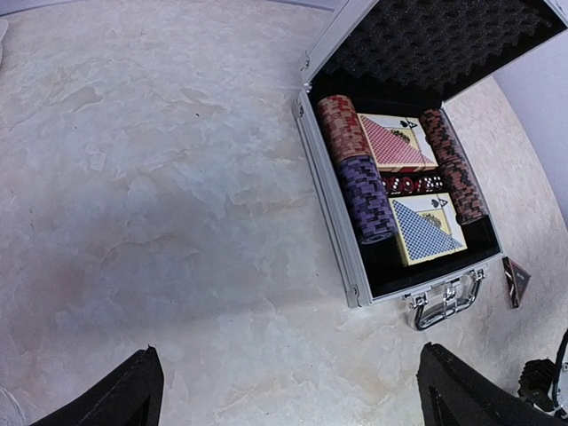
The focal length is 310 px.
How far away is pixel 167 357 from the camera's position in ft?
0.634

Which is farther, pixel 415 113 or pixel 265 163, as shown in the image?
pixel 415 113

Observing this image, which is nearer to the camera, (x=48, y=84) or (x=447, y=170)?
(x=48, y=84)

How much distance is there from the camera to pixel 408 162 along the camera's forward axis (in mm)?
304

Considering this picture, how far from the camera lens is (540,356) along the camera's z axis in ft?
1.011

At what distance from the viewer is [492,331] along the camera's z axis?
0.961 ft

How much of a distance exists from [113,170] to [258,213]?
5.02 inches

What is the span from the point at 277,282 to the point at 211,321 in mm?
59

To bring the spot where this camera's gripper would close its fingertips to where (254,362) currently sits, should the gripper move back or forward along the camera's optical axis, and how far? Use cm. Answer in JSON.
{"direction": "forward", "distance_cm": 11.7}

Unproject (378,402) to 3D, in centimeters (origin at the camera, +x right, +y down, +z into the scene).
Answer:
(7.9, 16.0, 22.5)

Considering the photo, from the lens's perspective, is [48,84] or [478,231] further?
[478,231]

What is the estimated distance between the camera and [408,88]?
1.074ft

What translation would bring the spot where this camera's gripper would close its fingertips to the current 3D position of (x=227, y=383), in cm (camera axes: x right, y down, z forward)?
(-4.2, 7.1, 10.5)

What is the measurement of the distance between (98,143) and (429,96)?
36.2 cm

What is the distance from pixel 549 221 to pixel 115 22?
2.445 ft

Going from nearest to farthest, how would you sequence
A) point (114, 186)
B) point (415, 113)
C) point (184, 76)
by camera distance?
point (114, 186), point (184, 76), point (415, 113)

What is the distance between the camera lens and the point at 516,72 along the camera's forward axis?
0.567 metres

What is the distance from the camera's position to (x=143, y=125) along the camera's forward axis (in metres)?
0.253

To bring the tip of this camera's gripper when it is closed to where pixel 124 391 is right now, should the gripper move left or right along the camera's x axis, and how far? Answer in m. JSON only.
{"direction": "left", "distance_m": 0.046}

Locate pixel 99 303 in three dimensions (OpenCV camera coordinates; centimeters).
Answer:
(-13.2, 6.4, 19.1)

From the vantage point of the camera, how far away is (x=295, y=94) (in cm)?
32.4

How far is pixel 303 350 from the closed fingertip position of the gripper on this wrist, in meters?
0.143

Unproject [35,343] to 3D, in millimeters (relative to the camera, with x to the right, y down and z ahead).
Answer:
(-179, 94, 162)

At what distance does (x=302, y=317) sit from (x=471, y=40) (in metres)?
0.304

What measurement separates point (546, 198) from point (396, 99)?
417 millimetres

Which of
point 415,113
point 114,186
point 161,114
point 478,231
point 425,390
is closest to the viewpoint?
point 425,390

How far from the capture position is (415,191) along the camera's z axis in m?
0.308
